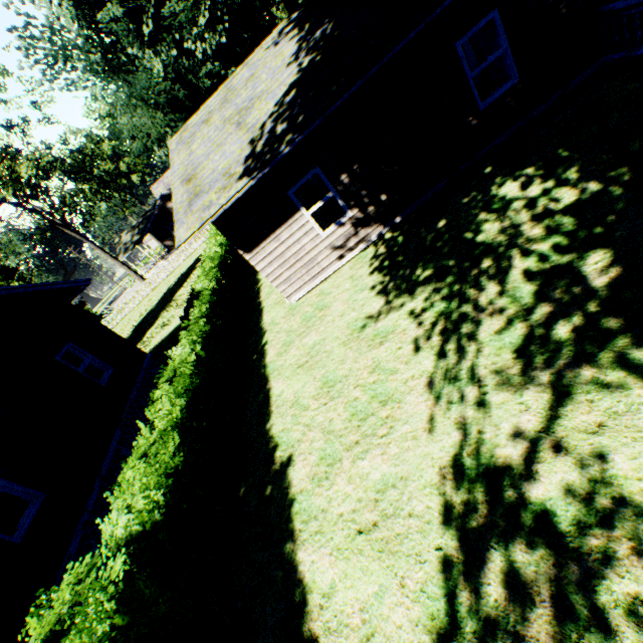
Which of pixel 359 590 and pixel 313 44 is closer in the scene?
pixel 359 590

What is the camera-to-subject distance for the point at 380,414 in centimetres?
529

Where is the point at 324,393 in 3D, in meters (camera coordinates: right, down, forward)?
(0.05, 1.46, 6.53)

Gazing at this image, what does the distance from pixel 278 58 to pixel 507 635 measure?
12.5 m

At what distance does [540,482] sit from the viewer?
3400 millimetres

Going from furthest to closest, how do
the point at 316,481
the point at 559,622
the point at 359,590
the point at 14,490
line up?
the point at 14,490
the point at 316,481
the point at 359,590
the point at 559,622

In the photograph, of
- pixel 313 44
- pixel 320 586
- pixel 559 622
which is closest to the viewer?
pixel 559 622

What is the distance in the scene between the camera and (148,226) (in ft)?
136

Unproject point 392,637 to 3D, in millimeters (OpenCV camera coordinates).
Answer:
(736, 3282, 3340)

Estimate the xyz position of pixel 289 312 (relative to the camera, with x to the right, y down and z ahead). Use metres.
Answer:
(-0.99, -0.27, 10.02)

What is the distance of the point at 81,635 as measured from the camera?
10.9 feet

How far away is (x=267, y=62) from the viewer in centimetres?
964

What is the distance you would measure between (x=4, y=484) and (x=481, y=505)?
29.2ft

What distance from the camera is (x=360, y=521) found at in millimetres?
4340

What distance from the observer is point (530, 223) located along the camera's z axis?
5957 millimetres

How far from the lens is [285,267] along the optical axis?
9.59 m

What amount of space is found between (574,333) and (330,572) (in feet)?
14.5

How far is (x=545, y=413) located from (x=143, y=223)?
50.9m

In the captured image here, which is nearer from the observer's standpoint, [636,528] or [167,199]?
[636,528]

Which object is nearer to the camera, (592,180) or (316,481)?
(316,481)

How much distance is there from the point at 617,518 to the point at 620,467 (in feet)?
1.55

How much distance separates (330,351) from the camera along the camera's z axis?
24.1 ft

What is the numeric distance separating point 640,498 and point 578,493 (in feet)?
1.47
